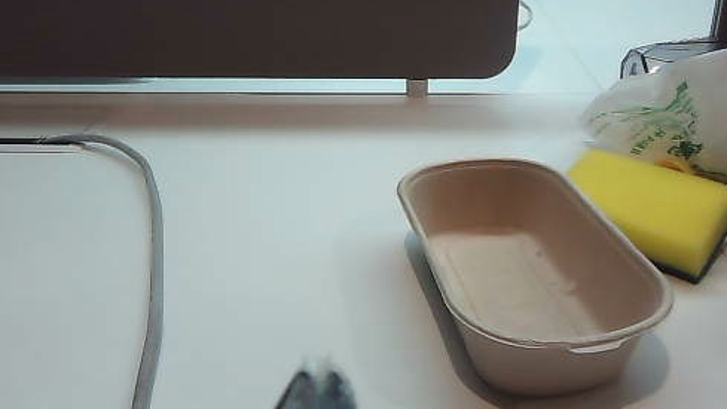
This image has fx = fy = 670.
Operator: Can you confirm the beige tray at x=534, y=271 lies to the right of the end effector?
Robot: yes
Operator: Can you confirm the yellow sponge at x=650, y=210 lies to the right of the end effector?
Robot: yes
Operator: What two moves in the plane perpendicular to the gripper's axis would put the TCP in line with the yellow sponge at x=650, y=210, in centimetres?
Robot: It's 17.4 centimetres right and 18.8 centimetres down in the gripper's frame.
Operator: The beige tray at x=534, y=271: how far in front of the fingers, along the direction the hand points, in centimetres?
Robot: Around 24.9 centimetres to go.
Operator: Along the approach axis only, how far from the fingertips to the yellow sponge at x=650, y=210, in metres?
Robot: That'd be 0.274 metres.
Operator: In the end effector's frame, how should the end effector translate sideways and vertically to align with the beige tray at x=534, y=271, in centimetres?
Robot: The alignment correction needed for the beige tray at x=534, y=271 in the gripper frame is 10.1 centimetres right and 21.7 centimetres down.
